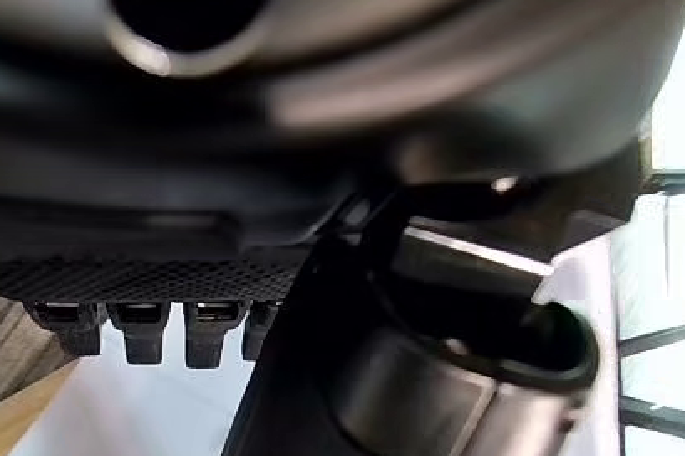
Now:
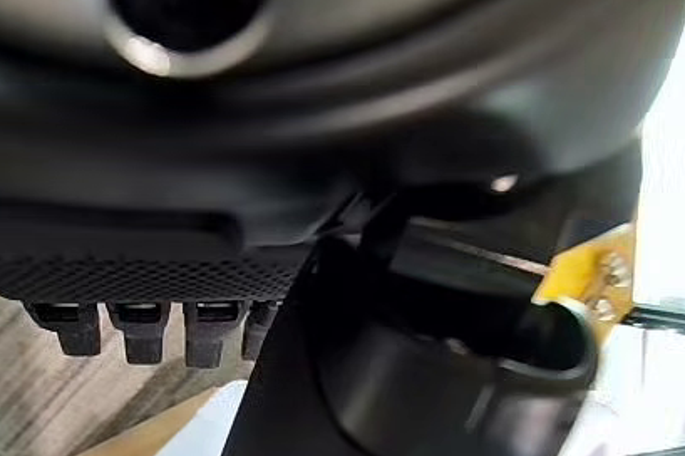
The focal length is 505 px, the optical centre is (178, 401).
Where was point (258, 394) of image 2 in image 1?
on the gripper
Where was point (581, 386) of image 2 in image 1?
on the gripper
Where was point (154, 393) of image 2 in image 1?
hidden
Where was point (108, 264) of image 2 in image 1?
on the gripper
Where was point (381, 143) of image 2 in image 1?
on the gripper
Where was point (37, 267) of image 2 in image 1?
on the gripper
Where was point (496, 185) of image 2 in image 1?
on the gripper
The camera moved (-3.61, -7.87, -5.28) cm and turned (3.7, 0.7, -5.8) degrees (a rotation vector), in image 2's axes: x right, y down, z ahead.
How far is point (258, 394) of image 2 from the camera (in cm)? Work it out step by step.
In image 1: it moves with the camera, so can't triangulate
Estimated depth ≈ 6.4 cm
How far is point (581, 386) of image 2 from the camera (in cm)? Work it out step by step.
In image 1: it moves with the camera, so can't triangulate
Estimated depth ≈ 5.2 cm
